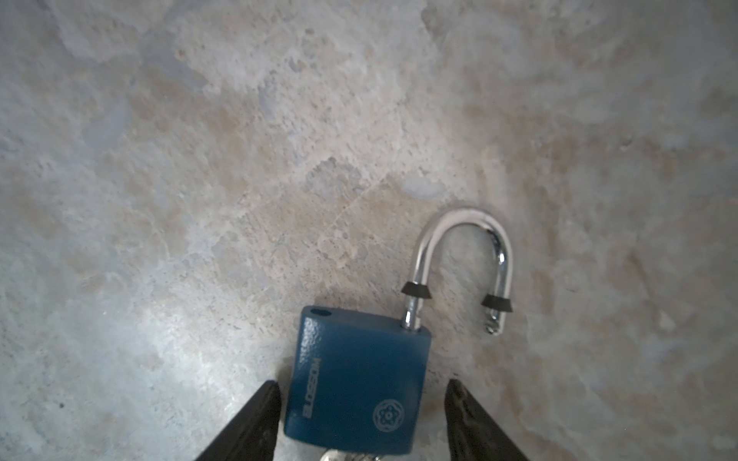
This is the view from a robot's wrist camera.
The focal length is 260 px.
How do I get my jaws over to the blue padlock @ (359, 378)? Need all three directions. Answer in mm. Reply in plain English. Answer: 2 mm right, 15 mm up and 5 mm back.
